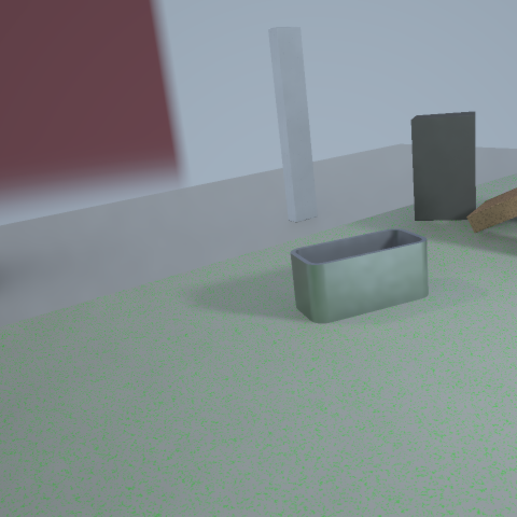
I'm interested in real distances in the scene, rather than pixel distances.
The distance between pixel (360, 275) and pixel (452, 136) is 0.34 metres.
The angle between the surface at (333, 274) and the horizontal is 90 deg.
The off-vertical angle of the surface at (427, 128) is 0 deg.
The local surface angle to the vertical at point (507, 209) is 0 deg.
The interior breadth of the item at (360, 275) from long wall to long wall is 0.05 metres.
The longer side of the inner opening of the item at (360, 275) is 0.11 metres.
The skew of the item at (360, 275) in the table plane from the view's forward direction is 74 deg.
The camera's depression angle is 17 deg.
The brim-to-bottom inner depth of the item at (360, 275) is 0.05 metres.
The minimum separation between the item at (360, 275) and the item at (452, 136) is 0.23 metres.
